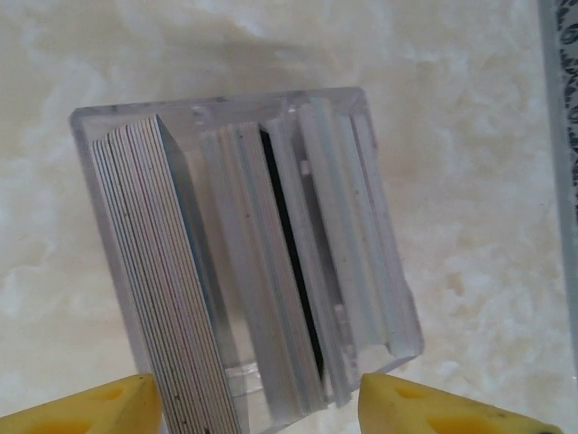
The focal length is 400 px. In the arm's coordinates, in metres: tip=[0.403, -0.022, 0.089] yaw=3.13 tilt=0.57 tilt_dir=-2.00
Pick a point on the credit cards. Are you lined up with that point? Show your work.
Credit cards: pixel (173, 300)
Where the gripper would land: (212, 337)
Gap right in the picture ≈ -0.020 m
Gap up in the picture ≈ 0.022 m
Picture right, in the arm's axes = (cos(yaw), sin(yaw)) = (cos(3.13), sin(3.13)) = (-1.000, 0.012)
Picture up, in the arm's axes = (-sin(yaw), cos(yaw)) = (-0.012, -1.000)
Move = gap right * picture right + gap up * picture up = -0.020 * (-1.000, 0.012) + 0.022 * (-0.012, -1.000) = (0.020, -0.022) m
Target = tip + move = (0.403, -0.022) + (0.020, -0.022) = (0.423, -0.044) m
Distance to move = sqrt(0.020^2 + (-0.022)^2) = 0.030 m
Lined up (within 0.02 m)? 0.030 >= 0.02, so no
